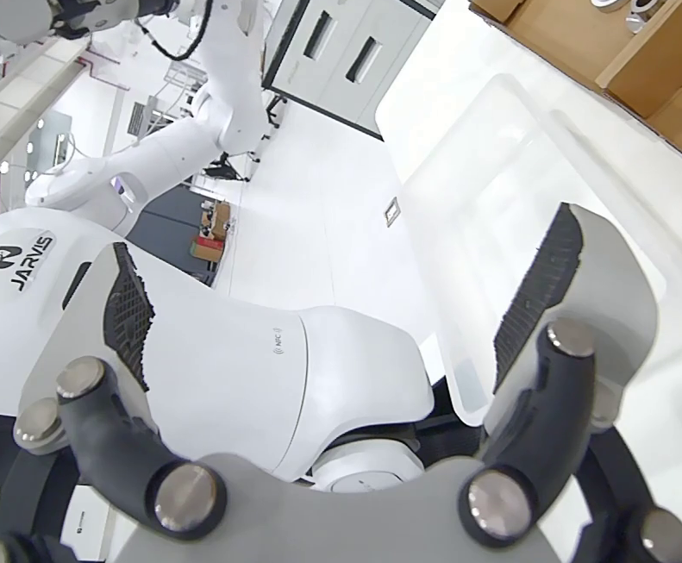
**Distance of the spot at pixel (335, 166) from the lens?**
about 3169 millimeters

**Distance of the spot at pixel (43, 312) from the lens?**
about 376 millimeters

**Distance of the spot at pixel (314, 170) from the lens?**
about 3606 millimeters

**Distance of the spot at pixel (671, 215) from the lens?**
about 324 millimeters

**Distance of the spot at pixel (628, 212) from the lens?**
about 355 millimeters

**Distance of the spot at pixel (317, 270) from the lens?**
about 3058 millimeters

